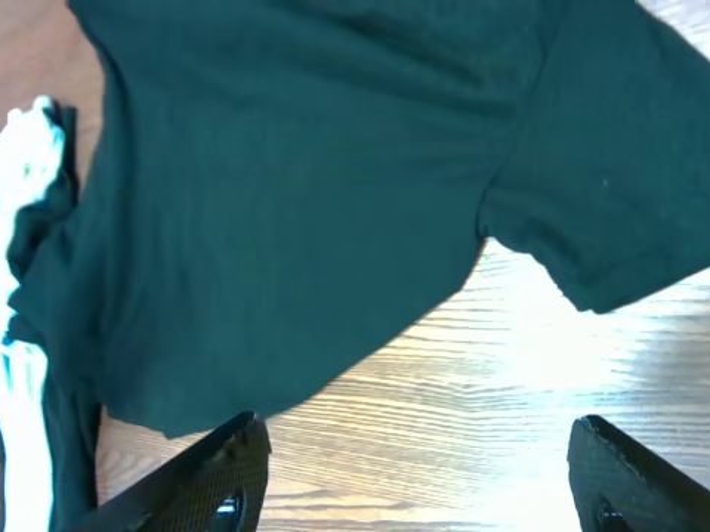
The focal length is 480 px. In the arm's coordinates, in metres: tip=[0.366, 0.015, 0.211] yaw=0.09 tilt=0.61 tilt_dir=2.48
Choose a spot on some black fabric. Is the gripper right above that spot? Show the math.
Black fabric: at (340, 138)
Where the gripper would land: (584, 313)
Gap right in the picture ≈ -0.183 m
Gap up in the picture ≈ 0.126 m
Picture right, in the arm's axes = (cos(yaw), sin(yaw)) = (cos(0.09), sin(0.09)) = (0.996, 0.090)
Picture up, in the arm's axes = (-sin(yaw), cos(yaw)) = (-0.090, 0.996)
Move = gap right × picture right + gap up × picture up = -0.183 × (0.996, 0.090) + 0.126 × (-0.090, 0.996) = (-0.194, 0.109) m
Target = tip + move = (0.366, 0.015) + (-0.194, 0.109) = (0.172, 0.124) m
Length of the move = √((-0.194)² + 0.109²) = 0.223 m
Lined up (within 0.02 m)? 0.223 ≥ 0.02, so no
